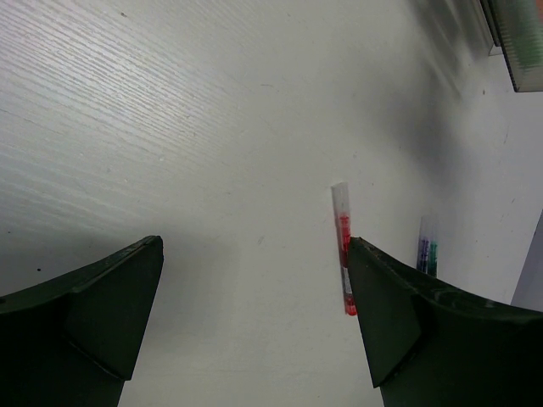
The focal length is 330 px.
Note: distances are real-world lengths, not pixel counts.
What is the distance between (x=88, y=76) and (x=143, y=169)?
57 millimetres

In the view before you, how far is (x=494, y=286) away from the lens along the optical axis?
58.2cm

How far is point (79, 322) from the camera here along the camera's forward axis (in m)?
0.085

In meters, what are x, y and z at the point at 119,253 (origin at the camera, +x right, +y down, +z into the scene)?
(-0.052, 0.017, 0.118)

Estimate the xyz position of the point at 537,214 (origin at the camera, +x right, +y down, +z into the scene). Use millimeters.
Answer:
(534, 16, 645)

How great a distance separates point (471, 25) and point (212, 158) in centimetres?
36.5

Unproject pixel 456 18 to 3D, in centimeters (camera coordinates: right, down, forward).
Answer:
(21.1, -20.8, 36.3)

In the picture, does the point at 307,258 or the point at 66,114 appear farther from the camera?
the point at 307,258

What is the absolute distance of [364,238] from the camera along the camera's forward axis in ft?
1.116

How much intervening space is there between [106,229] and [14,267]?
4.8cm

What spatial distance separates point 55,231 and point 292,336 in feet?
0.705

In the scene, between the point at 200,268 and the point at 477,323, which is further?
the point at 200,268

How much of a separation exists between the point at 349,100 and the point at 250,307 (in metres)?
0.196

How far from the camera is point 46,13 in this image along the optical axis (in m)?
0.162

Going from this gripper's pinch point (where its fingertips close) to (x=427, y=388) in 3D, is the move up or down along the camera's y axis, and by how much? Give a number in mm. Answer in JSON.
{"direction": "down", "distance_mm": 26}

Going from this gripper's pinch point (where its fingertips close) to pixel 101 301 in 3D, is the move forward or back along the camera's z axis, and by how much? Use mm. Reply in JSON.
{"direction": "back", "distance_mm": 54}

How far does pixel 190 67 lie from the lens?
0.207 m

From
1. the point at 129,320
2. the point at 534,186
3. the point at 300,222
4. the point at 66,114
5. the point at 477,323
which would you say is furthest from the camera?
the point at 534,186

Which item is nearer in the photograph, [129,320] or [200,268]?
[129,320]

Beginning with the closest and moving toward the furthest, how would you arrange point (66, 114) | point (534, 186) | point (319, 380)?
point (66, 114) < point (319, 380) < point (534, 186)

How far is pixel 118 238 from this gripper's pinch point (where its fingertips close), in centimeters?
9.8

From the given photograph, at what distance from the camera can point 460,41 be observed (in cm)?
37.6

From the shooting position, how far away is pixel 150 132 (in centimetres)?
20.0

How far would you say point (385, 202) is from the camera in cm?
35.0

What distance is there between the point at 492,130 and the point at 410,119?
0.206 m

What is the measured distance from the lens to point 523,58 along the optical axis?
1.092 ft

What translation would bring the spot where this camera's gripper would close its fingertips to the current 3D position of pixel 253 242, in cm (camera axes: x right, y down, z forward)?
(-0.4, 1.1, 11.1)
